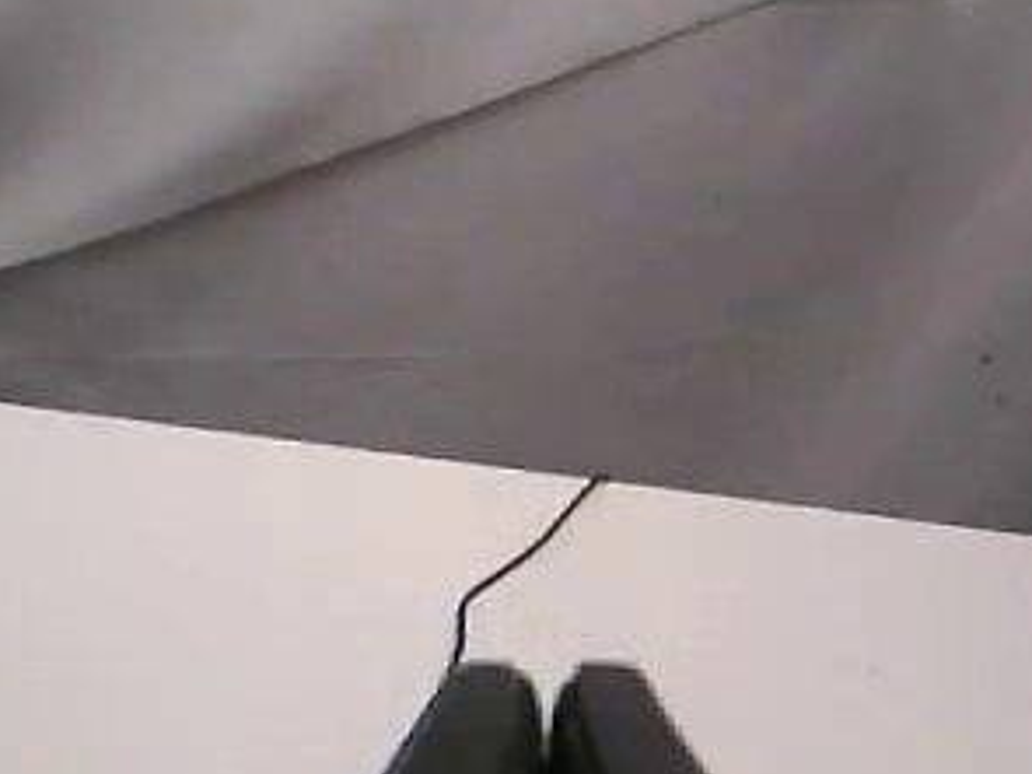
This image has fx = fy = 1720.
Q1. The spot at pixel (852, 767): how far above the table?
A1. 0 mm

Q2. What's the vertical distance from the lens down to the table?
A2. 293 mm

